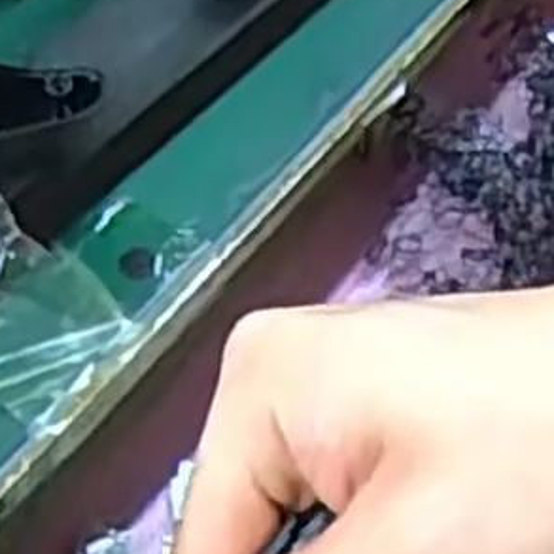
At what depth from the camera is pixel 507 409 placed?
25.3cm

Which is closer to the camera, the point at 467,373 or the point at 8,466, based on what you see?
the point at 467,373

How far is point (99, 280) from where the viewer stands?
37.9 centimetres

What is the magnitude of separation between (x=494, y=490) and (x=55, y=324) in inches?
6.23

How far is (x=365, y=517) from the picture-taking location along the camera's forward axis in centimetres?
25.6

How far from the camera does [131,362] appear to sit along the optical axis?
14.51 inches

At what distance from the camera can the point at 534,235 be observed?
19.45 inches

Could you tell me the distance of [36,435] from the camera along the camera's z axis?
13.97 inches

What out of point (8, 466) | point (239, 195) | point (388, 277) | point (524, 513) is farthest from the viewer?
point (388, 277)

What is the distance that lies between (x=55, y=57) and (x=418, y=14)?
0.390ft

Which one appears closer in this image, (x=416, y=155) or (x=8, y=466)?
(x=8, y=466)

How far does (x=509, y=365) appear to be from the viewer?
0.257m

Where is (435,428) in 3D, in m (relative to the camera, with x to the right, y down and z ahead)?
(0.029, 0.028, 0.253)

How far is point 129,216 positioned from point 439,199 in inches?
5.99

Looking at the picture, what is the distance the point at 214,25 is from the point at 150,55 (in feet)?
0.072

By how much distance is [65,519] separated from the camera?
445 mm

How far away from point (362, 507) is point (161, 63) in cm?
18.1

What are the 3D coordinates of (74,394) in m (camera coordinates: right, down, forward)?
(-0.055, 0.032, 0.361)

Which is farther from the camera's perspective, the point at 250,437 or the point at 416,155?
the point at 416,155

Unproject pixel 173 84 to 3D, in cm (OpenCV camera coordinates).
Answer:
(-3.0, -5.7, 38.6)

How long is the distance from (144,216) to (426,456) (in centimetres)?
15.9

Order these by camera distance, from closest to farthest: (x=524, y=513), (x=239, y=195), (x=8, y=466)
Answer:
(x=524, y=513) → (x=8, y=466) → (x=239, y=195)

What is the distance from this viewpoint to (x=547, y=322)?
263 mm
